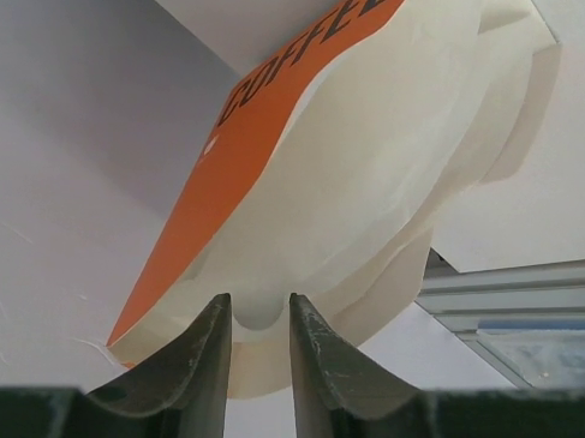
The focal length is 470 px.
Estimate how far the orange pack @ <250, 143> lies from the coffee filter @ <382, 154> in the physical scene. Give it in inches.
The direct distance between the coffee filter @ <382, 154> and the orange pack @ <250, 143> works out to 1.6 in.
Please give distance of the surface at <246, 414> from the surface at <571, 36>. Give it in inches.
The vector from the surface at <246, 414> to the surface at <571, 36> has a length of 8.7 in.
What's the distance from my viewpoint to the coffee filter @ <382, 154>? Give it in inches.
The coffee filter @ <382, 154> has a depth from the camera of 5.7 in.
Judging from the image, how far is the surface at <70, 319> from the surface at <52, 263>? Give it in inches.
The straight-line distance between the surface at <70, 319> and the surface at <52, 263> is 1.1 in.
What's the 3D distance the surface at <403, 114> to the surface at <364, 285>? Give it in inches.
The surface at <364, 285> lies at a distance from the surface at <403, 114> of about 2.2 in.
Which lies at the greater depth: the surface at <460, 346> or the orange pack @ <250, 143>?
For the surface at <460, 346> versus the orange pack @ <250, 143>, the deeper object is the surface at <460, 346>.
